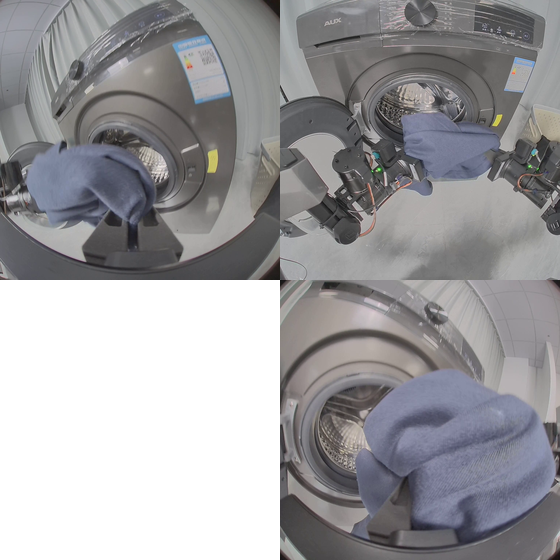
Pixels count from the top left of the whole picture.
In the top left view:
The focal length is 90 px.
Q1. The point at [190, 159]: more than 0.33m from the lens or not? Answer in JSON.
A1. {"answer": false}

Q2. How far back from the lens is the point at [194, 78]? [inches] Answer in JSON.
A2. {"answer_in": 5.0}

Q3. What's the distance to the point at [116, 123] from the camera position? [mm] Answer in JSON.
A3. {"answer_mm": 225}

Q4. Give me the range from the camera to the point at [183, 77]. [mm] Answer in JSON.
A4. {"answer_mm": 132}

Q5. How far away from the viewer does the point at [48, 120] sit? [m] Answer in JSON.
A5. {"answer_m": 1.122}

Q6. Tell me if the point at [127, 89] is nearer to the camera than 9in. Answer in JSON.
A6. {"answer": true}

